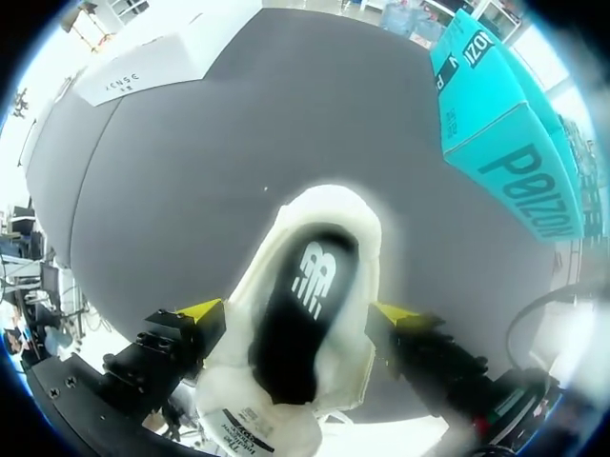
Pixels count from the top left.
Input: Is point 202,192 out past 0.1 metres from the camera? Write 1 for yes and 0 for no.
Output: 1
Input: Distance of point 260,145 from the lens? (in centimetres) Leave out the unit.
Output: 20.5
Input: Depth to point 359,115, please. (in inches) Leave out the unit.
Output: 8.2
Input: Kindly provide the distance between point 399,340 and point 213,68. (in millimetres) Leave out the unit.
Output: 376
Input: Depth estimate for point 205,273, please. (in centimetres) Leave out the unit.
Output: 19.7
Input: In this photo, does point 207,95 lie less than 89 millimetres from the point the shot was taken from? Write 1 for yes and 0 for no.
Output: 0
